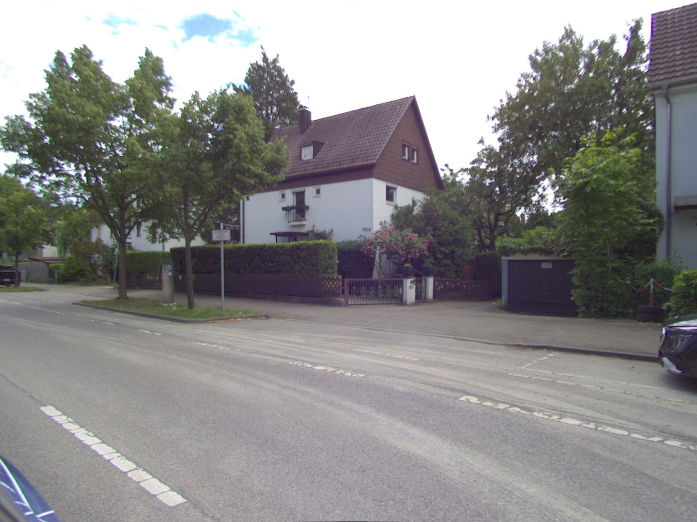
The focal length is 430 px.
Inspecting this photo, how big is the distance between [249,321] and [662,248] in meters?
12.6

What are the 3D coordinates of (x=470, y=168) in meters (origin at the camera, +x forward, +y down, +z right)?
(27.84, -5.81, 7.87)

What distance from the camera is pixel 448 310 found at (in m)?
14.3

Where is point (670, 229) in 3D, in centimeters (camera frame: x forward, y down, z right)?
(1287, -92, 963)

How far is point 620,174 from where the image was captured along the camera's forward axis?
12.5 m

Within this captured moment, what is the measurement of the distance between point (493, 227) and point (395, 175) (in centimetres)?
987

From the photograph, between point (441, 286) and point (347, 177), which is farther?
point (347, 177)

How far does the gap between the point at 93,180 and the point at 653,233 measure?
63.6 ft

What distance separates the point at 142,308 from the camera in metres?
15.7

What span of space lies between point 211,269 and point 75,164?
702 centimetres

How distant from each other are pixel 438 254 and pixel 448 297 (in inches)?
82.2

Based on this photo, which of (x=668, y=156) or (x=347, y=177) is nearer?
(x=668, y=156)

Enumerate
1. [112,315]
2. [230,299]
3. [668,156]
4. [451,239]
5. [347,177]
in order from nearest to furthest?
[668,156]
[112,315]
[230,299]
[451,239]
[347,177]

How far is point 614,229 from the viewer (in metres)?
12.0

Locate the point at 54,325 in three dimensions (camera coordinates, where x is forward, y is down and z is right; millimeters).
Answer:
(11741, 1665, -7848)

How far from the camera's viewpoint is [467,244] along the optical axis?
22.1 metres

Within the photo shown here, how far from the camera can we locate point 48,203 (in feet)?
63.3

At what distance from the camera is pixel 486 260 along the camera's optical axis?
2499cm

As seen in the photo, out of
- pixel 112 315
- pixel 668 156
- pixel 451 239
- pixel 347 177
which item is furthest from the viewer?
pixel 347 177

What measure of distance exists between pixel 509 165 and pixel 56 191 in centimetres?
2461

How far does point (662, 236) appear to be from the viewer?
13093mm

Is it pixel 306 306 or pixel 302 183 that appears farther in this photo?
pixel 302 183

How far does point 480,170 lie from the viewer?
85.1ft
